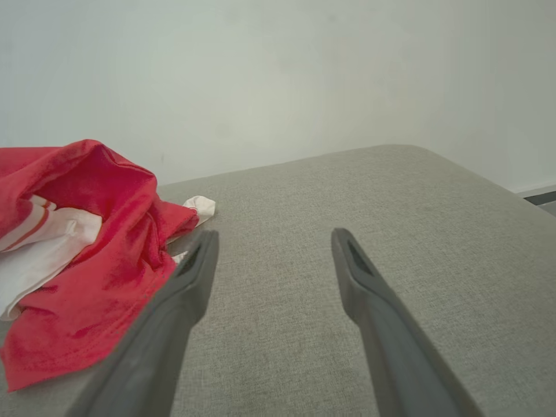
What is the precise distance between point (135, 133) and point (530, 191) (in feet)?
3.341

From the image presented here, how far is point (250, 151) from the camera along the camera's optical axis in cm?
63.5

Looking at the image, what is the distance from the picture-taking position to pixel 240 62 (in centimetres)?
56.1

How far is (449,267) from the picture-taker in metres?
0.223

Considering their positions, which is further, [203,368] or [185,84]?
[185,84]

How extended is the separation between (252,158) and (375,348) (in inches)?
23.59

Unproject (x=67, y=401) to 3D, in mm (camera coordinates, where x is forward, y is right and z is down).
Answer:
(167, -134, 122)

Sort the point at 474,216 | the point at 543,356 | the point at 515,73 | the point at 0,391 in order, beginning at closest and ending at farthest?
the point at 543,356 < the point at 0,391 < the point at 474,216 < the point at 515,73

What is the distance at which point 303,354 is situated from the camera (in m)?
0.178

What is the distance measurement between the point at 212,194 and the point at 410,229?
0.254 meters

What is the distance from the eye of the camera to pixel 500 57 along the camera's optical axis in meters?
0.608

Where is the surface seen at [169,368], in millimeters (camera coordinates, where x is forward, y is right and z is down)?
(65, -26, 39)

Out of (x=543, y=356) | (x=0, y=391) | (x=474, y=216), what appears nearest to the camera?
(x=543, y=356)

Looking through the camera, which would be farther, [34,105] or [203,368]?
[34,105]

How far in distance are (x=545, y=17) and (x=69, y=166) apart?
0.902 m

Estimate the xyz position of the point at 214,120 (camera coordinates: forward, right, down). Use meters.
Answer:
(0.599, -0.129, -0.181)

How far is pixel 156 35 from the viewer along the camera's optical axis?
526mm

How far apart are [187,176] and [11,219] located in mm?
458

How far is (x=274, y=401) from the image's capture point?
0.516 ft

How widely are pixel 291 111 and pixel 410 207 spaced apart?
1.268 feet

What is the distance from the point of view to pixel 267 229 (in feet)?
0.970

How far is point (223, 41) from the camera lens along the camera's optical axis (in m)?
0.544

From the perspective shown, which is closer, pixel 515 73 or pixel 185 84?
pixel 185 84
